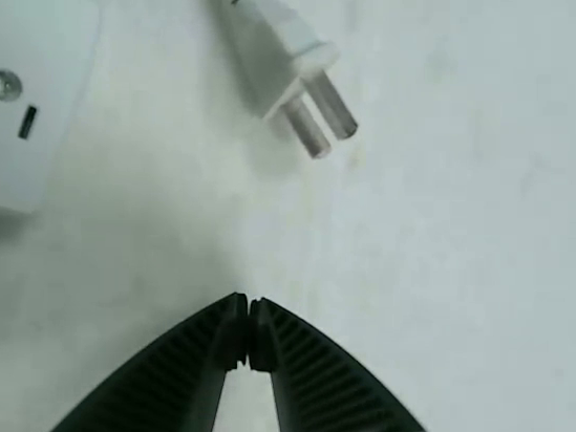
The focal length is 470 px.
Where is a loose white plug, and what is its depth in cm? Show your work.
Pixel: (292, 54)
Endpoints: (252, 85), (338, 54)
Size in the image = √((338 − 252)² + (85 − 54)²) = 91 px
True size ≈ 2.2 cm
Distance from the camera = focal length × true size ÷ size in the image = 470 × 2.2 ÷ 91 = 11.4 cm
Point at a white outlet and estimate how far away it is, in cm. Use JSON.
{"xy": [3, 94], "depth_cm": 9.4}
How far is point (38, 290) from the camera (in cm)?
12.5
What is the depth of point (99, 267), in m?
0.126
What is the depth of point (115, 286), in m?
0.128
